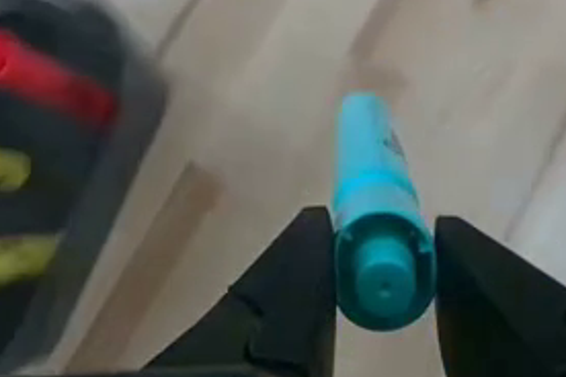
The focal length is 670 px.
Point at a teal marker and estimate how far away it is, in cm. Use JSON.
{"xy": [382, 234], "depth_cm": 10.1}
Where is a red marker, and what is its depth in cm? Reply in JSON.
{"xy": [9, 68], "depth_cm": 25.3}
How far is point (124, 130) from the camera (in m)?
0.317
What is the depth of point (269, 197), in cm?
35.3
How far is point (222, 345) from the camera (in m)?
0.064
